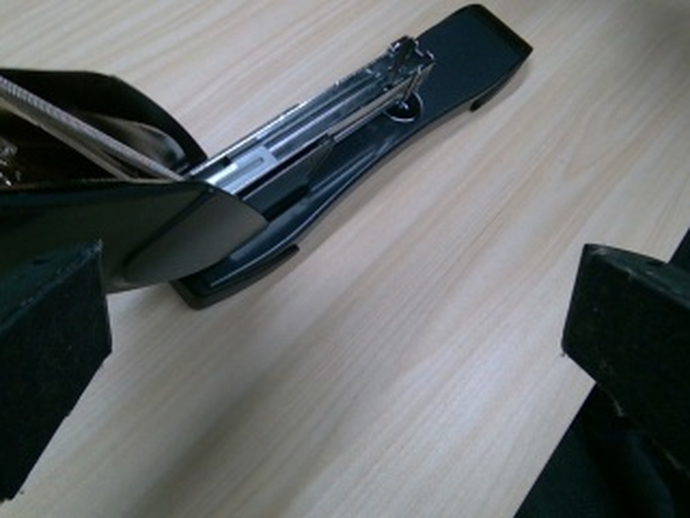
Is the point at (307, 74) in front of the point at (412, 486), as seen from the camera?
No.
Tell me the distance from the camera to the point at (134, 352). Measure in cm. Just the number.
17.4
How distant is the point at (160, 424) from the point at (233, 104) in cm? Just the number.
15.1
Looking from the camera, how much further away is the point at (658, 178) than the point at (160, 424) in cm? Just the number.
10.8
